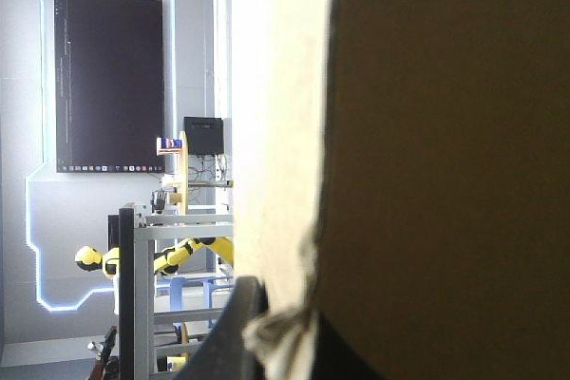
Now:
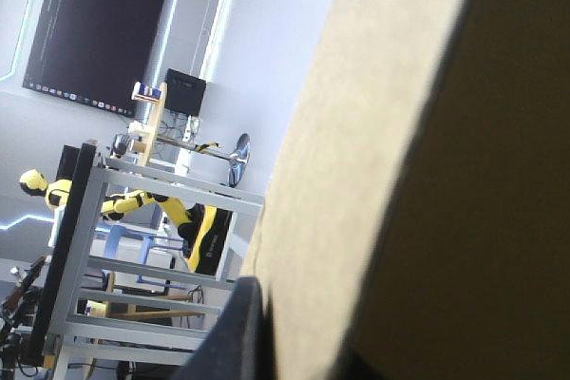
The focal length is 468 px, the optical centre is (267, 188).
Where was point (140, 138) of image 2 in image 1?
[175, 189]
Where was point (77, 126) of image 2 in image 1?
[115, 195]
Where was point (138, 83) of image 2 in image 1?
[159, 138]
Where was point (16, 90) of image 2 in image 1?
[53, 177]
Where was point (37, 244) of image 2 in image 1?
[107, 315]
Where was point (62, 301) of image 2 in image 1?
[140, 363]
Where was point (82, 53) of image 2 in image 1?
[102, 126]
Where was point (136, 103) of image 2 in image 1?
[163, 157]
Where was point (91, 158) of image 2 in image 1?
[131, 220]
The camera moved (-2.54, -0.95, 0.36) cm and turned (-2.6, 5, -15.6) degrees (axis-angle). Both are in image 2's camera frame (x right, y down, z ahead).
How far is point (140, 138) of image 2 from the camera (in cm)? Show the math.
Match in image 1: (175, 189)
Lens distortion: small
With the camera's turn undone = (175, 189) rotated by (2.6, -5, 15.6) degrees = (138, 137)
Parallax in x = 138 − 140 = -2 px, too small to triangulate
Estimated depth ≈ 539.3 cm
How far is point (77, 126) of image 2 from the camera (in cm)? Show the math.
Match in image 1: (115, 195)
Lens distortion: small
With the camera's turn undone = (115, 195) rotated by (2.6, -5, 15.6) degrees = (75, 126)
Parallax in x = 75 − 77 = -2 px, too small to triangulate
Estimated depth ≈ 547.4 cm
